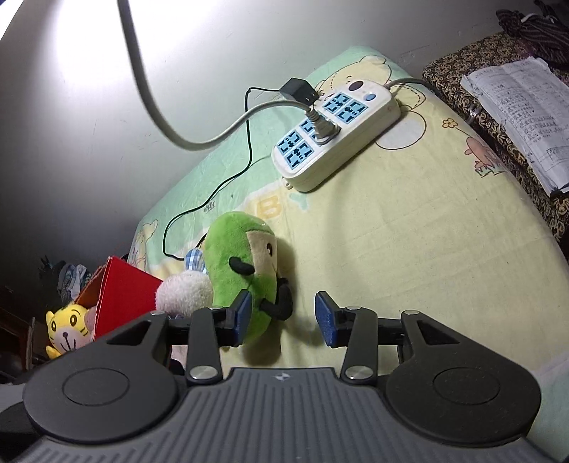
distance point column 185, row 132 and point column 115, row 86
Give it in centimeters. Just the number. 20.6
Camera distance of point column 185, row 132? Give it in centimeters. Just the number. 55.1
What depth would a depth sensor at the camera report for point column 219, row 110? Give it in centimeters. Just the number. 52.3
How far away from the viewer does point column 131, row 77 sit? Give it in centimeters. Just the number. 42.4
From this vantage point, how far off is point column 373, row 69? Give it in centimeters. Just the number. 34.4
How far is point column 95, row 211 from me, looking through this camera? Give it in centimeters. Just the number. 68.9
